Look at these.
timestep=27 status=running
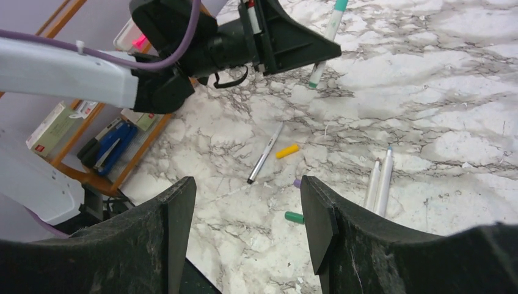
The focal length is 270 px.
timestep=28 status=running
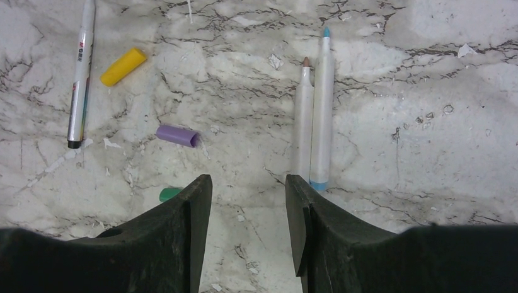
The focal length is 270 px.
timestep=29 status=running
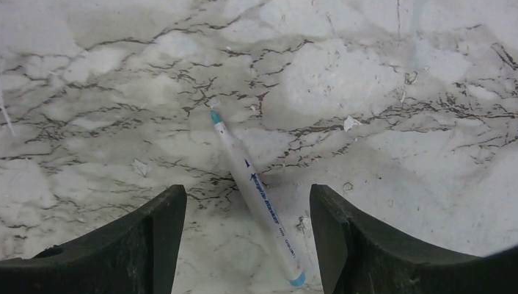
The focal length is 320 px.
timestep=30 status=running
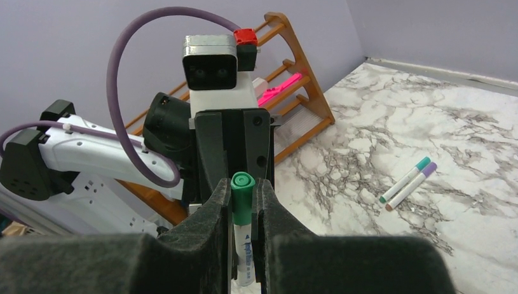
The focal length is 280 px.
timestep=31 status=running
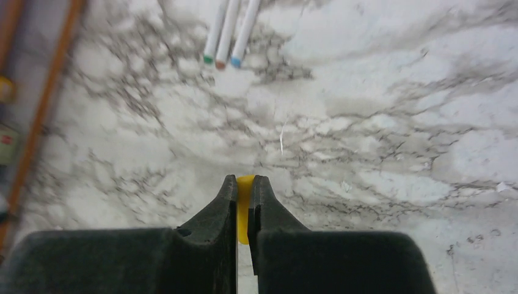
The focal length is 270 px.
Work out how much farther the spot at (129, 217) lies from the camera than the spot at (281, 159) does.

The camera's distance to the spot at (129, 217) is greater than its distance to the spot at (281, 159) by 2.6 inches.

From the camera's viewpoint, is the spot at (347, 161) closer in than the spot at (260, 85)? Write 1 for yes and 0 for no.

1

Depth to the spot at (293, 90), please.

The distance from the camera to the spot at (293, 90) is 11.4 inches.

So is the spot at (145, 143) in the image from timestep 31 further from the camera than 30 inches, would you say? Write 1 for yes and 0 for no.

0

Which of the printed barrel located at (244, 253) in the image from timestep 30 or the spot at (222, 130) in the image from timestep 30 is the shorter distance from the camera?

For the printed barrel located at (244, 253) in the image from timestep 30 versus the spot at (222, 130) in the image from timestep 30, closer to the camera is the printed barrel located at (244, 253) in the image from timestep 30.

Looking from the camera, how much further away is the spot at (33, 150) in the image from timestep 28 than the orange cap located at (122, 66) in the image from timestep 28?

How much farther the spot at (33, 150) in the image from timestep 28 is than the orange cap located at (122, 66) in the image from timestep 28 from the camera: 1.6 inches.

